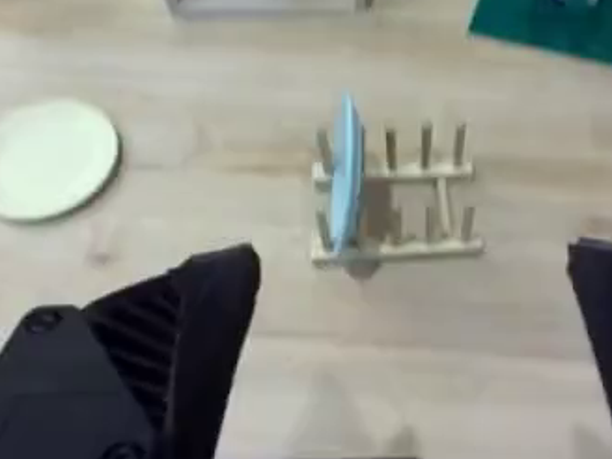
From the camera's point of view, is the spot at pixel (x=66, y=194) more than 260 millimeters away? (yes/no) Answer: yes
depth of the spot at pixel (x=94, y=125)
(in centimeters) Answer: ~59.9 centimeters
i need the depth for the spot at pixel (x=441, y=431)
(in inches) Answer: ~17.6 inches
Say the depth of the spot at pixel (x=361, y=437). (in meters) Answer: ~0.454 meters
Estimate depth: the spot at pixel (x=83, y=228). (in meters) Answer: ~0.554 meters
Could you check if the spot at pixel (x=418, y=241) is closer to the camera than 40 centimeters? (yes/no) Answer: no
